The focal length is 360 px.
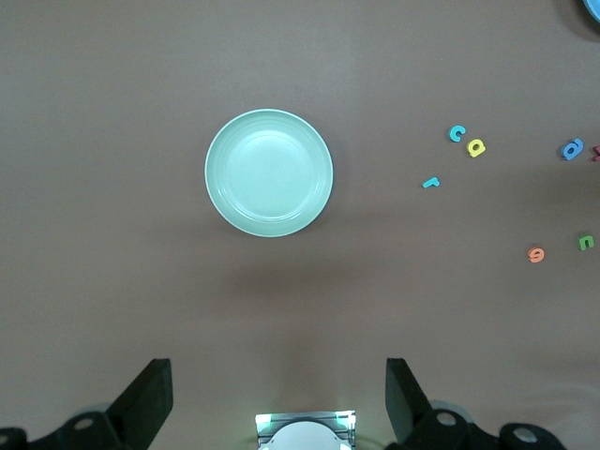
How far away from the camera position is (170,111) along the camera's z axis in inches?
22.05

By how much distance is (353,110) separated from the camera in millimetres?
566

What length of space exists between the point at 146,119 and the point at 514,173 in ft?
1.97

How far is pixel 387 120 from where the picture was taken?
0.57m

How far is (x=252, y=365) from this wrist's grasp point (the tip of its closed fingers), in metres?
0.56

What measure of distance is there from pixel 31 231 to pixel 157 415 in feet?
2.03

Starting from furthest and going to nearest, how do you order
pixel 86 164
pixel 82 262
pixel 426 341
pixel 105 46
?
pixel 426 341, pixel 82 262, pixel 86 164, pixel 105 46

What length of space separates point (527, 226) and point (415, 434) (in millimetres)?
635

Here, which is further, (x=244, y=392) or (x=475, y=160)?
(x=244, y=392)

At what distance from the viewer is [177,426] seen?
2.338ft

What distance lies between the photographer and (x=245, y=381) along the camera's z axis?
2.258 ft

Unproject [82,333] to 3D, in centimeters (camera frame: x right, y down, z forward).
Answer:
(-40.1, 18.9, 65.3)

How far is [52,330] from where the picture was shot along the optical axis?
0.65 meters

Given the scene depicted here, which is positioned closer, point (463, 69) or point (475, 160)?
point (463, 69)

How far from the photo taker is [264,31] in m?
0.54

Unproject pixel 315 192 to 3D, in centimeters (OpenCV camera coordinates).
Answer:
(2.0, -5.9, 58.5)

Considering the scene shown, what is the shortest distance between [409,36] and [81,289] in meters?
0.68

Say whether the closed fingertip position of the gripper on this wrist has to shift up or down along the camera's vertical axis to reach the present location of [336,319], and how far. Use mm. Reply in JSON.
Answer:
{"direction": "down", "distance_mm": 101}

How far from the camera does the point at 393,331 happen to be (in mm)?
668

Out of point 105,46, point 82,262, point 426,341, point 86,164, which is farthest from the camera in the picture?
point 426,341

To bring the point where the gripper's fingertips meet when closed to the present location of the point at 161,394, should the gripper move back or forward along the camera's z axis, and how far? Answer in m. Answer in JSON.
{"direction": "back", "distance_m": 0.024}

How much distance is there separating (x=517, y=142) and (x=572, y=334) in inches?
15.22

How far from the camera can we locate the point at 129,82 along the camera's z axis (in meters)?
0.55

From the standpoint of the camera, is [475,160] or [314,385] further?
[314,385]

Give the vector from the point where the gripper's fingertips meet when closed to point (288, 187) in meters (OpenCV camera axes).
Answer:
(-0.013, -0.130, 0.424)

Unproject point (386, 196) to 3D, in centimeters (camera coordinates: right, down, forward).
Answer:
(13.9, -5.4, 60.3)

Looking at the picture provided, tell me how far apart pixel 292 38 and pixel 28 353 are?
0.72 m
